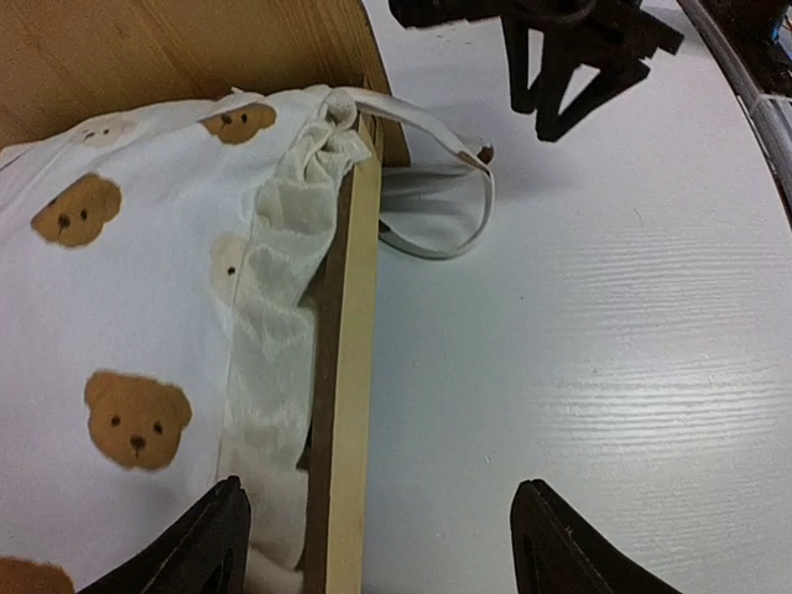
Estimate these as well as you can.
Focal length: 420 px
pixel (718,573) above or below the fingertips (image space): below
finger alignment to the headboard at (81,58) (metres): left 0.205 / up 0.142
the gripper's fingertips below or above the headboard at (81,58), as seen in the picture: below
